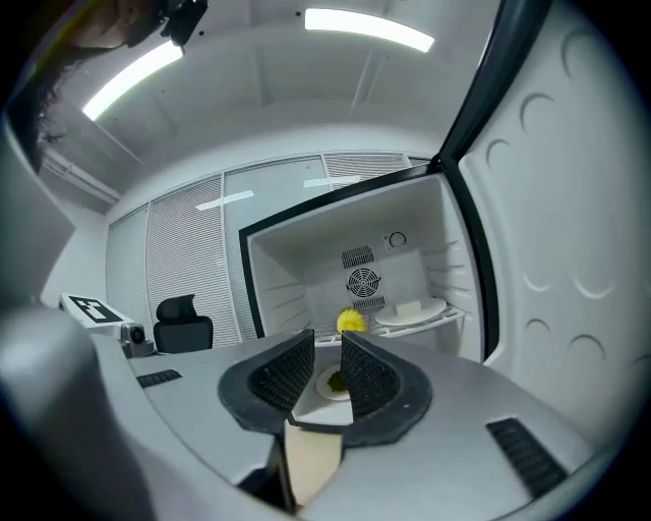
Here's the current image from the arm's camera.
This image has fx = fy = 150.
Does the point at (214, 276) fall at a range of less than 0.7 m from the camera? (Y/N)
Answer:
N
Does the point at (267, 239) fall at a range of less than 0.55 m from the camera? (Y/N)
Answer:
Y
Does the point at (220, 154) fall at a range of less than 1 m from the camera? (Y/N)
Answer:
N
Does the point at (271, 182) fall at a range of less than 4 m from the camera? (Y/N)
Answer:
Y
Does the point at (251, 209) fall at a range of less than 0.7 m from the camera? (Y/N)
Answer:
N
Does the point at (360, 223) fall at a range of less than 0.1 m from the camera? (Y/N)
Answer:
N
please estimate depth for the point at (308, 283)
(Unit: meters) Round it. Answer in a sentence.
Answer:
The camera is 0.5 m from the point at (308, 283).
